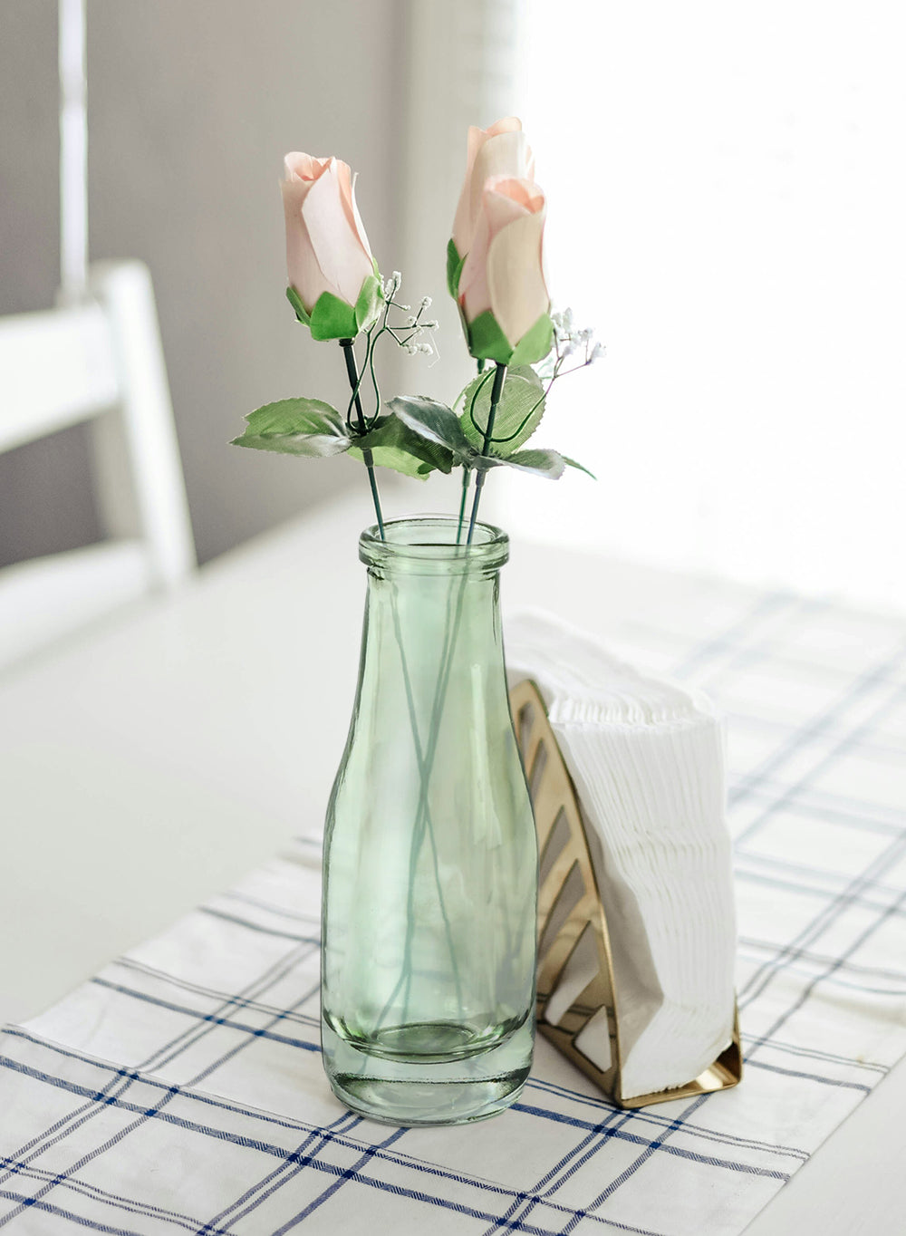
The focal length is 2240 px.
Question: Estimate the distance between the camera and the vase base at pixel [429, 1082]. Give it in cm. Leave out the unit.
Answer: 74.4

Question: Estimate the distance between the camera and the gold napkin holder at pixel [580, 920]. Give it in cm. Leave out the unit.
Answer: 78.7

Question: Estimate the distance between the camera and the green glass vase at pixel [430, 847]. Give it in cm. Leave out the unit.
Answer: 72.7

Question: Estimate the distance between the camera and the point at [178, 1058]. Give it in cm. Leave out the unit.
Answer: 79.7

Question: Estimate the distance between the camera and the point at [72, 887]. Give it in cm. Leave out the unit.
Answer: 91.2

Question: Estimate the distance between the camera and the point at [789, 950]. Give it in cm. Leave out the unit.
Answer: 89.2

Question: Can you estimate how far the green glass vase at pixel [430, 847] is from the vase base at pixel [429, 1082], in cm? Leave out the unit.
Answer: 8.2

